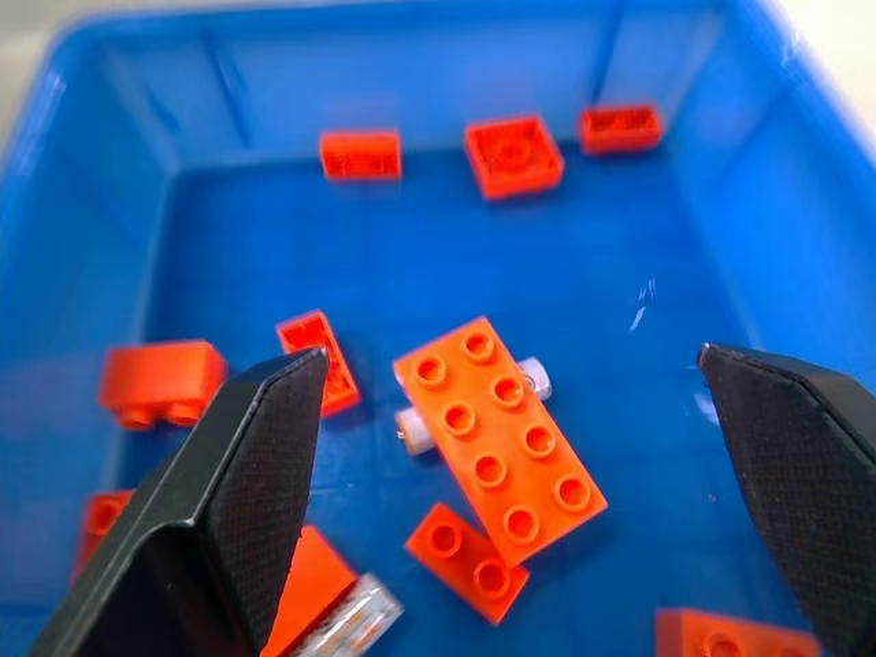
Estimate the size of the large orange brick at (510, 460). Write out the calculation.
Real size ≈ 6.5 cm
Endpoints: (434, 341), (559, 537)
Size in the image = √((559 − 434)² + (537 − 341)²) = 232 px
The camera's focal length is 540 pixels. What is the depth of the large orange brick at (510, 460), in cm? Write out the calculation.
Distance from the camera = focal length × real size / size in the image = 540 × 6.5 / 232 = 15.1 cm
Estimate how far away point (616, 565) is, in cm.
15.2
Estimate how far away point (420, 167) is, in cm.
22.6
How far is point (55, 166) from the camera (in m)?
0.165
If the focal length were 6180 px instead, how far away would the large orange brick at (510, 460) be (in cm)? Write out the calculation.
Distance from the camera = focal length × real size / size in the image = 6180 × 6.5 / 232 = 173.1 cm
